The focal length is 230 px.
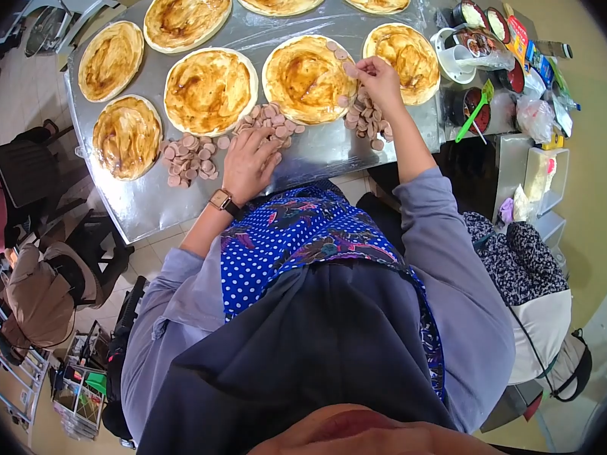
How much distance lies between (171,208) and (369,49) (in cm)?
59.1

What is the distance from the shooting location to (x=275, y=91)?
41.5 centimetres

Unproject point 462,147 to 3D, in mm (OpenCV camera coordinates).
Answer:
(941, -468, 1084)

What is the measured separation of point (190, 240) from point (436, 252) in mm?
385

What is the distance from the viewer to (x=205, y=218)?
372 millimetres

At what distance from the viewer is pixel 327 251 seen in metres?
0.206

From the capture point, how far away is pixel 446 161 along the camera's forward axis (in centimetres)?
119.8

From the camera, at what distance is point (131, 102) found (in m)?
0.358

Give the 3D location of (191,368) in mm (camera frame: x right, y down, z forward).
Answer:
(-79, 100, 129)

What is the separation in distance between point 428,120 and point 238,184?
0.497m

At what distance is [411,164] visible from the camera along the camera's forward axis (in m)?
0.363

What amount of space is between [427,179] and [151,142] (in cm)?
56.2

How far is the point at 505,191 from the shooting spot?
2.223 feet

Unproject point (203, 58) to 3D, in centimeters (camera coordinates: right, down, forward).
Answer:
(-20.5, -34.6, 35.2)

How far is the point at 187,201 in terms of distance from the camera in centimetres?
50.6

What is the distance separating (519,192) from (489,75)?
514 mm

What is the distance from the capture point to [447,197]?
0.334 meters
